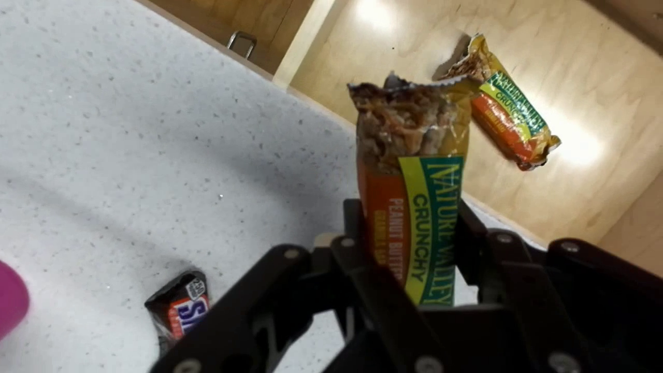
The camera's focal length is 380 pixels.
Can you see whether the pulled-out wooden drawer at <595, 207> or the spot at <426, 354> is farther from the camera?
The pulled-out wooden drawer at <595, 207>.
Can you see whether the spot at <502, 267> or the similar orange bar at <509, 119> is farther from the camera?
The similar orange bar at <509, 119>.
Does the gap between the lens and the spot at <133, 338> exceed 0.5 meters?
No.
